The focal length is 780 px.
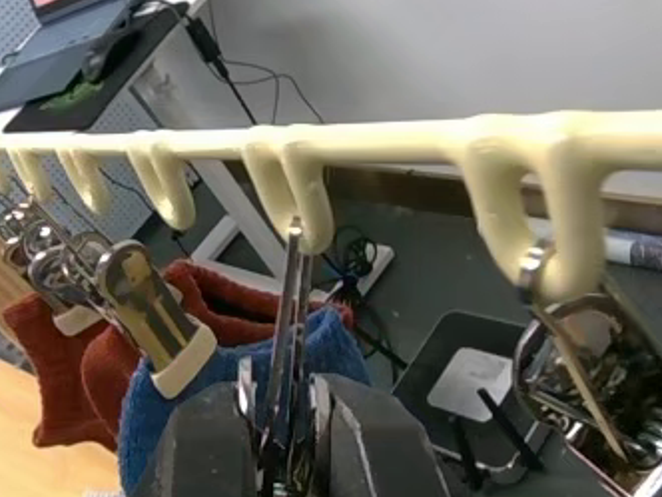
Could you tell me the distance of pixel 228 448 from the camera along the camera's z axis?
0.077m

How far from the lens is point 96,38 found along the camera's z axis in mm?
1198

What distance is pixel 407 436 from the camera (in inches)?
3.17

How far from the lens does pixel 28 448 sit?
21.53 inches

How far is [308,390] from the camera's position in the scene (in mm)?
98

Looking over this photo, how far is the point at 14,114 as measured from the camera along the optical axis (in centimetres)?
120.8
